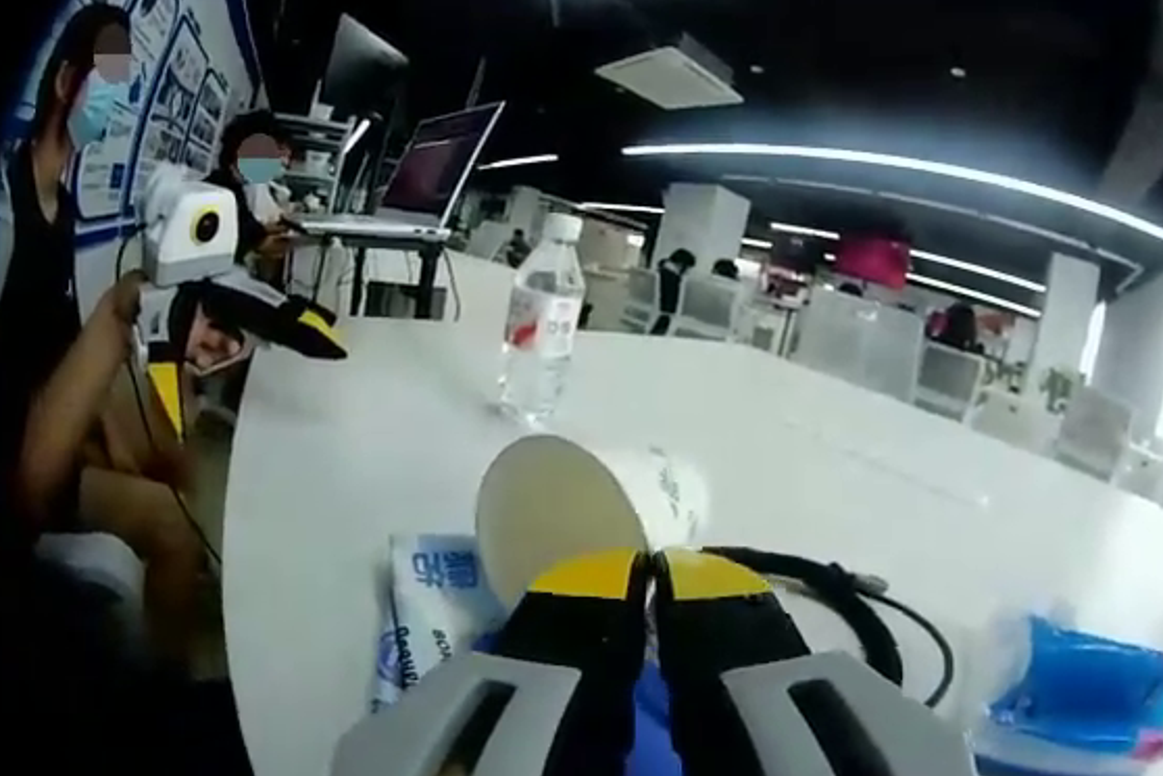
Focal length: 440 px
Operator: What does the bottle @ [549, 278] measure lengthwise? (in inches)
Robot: Looks like 6.9 in.
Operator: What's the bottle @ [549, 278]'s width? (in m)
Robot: Best guess: 0.058 m.
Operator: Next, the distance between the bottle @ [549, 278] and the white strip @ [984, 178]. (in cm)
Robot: 451.7 cm
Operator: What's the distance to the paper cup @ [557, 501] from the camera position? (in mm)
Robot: Somewhere near 139 mm.
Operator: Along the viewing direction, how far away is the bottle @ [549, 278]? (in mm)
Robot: It's 349 mm away.
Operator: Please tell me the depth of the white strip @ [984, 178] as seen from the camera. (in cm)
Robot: About 303.3 cm from the camera.
